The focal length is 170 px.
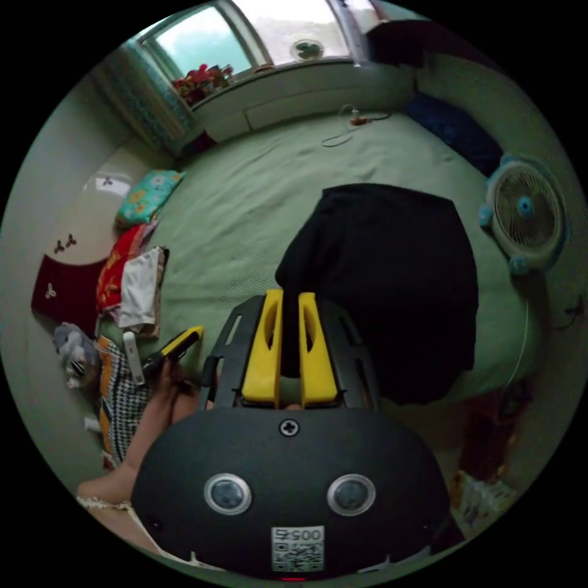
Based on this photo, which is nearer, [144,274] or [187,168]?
[144,274]

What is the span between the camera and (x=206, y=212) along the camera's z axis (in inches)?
26.09

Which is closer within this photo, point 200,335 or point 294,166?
point 200,335

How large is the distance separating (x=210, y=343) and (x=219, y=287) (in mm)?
168

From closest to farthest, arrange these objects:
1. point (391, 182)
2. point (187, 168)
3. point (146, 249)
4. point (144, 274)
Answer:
1. point (391, 182)
2. point (144, 274)
3. point (146, 249)
4. point (187, 168)

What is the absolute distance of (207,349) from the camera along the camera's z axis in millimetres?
443

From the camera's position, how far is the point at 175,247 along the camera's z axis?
64.4cm

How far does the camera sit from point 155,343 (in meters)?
0.530

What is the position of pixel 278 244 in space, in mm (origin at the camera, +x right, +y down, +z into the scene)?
(-51, -156, 478)

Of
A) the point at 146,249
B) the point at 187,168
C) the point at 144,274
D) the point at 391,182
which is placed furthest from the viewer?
the point at 187,168

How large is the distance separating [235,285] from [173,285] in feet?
1.028

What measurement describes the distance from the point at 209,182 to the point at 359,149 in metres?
0.817

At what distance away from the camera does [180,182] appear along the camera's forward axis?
0.998m

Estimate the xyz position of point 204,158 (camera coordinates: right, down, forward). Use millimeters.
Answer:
(-782, -1188, 1052)

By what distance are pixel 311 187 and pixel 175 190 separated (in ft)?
3.803

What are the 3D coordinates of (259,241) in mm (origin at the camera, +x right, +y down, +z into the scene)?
(-113, -176, 504)

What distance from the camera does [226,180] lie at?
2.408ft

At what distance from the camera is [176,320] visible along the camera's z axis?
1.703 feet

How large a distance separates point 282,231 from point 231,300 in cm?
25.1

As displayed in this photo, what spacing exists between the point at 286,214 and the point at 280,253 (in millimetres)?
152

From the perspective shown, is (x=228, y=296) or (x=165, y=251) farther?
(x=165, y=251)

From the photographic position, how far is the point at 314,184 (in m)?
0.533

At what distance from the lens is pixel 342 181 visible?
50.4 cm
